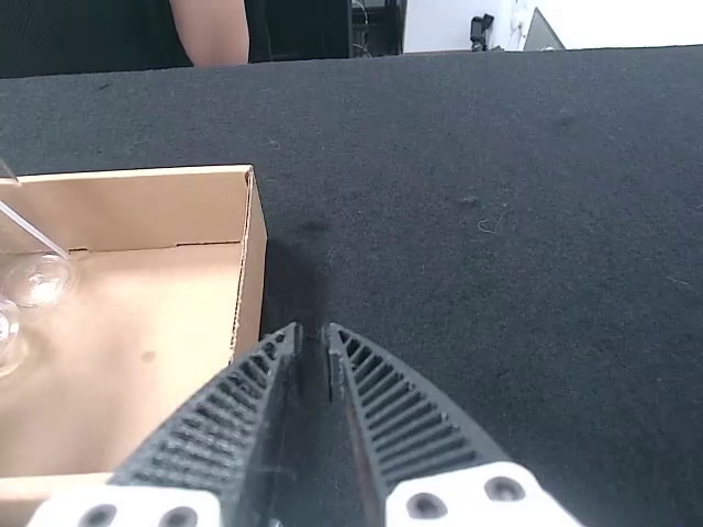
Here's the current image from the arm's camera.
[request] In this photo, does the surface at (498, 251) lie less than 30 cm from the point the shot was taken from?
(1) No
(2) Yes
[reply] 2
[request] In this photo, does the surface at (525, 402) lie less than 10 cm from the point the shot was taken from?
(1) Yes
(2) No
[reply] 2
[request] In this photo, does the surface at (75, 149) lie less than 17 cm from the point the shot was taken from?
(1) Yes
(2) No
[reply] 2
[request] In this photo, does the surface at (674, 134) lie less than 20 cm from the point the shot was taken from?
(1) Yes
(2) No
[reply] 2
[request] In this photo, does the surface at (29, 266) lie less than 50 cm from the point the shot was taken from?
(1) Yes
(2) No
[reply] 1
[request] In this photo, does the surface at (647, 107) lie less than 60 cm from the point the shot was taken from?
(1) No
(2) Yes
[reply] 2
